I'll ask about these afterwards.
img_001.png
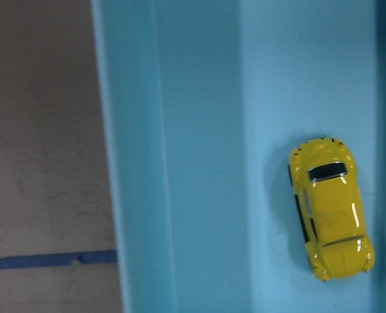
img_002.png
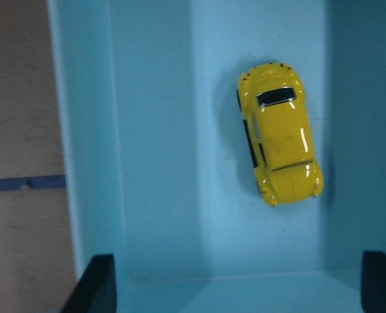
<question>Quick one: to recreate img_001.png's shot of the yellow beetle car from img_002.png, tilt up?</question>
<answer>yes</answer>
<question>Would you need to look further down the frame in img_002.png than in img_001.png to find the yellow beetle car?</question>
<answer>no</answer>
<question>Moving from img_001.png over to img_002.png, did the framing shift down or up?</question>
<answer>down</answer>
